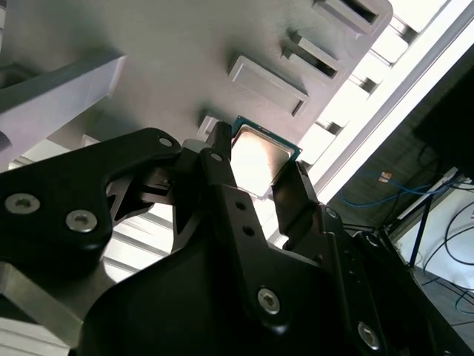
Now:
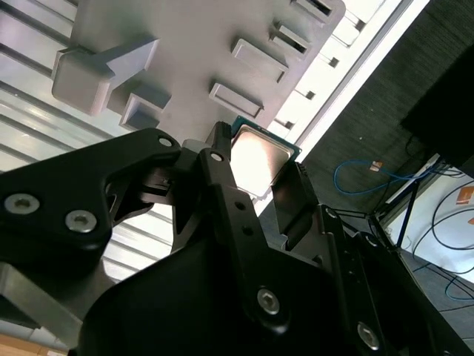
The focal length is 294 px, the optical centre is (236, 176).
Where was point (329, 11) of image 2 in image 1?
[373, 17]
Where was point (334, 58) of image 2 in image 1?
[368, 80]
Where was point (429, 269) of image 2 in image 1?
[439, 284]
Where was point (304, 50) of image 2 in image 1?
[331, 71]
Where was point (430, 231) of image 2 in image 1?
[443, 246]
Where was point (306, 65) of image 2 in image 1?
[332, 92]
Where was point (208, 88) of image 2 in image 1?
[197, 121]
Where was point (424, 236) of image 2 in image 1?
[436, 251]
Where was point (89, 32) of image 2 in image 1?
[26, 45]
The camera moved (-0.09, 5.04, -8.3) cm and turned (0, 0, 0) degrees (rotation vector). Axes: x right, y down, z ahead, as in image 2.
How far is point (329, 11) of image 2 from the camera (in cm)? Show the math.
Match in image 1: (373, 17)
Lens distortion: small
With the camera's turn undone = (373, 17) rotated by (0, 0, 0) degrees = (373, 17)
Shift in x = 373 - 329 = 44 px
Pixels from centre = 373 - 236 = 137 px
Depth = (focal length * move right - pixels from centre * move ahead) / shift = (294 * (-0.09) - 137 * (-8.3)) / 44 = (-26.46 - (-1137.1)) / 44 = 1110.64 / 44 = 25.2 cm
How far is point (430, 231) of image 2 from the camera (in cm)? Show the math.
Match in image 1: (443, 246)
Lens distortion: small
With the camera's turn undone = (443, 246) rotated by (0, 0, 0) degrees = (443, 246)
Shift in y = 246 - 231 = 15 px
Pixels from centre = 246 - 176 = 70 px
Depth = (focal length * move down - pixels from centre * move ahead) / shift = (294 * 5.04 - 70 * (-8.3)) / 15 = (1481.76 - (-581)) / 15 = 2062.76 / 15 = 137.5 cm
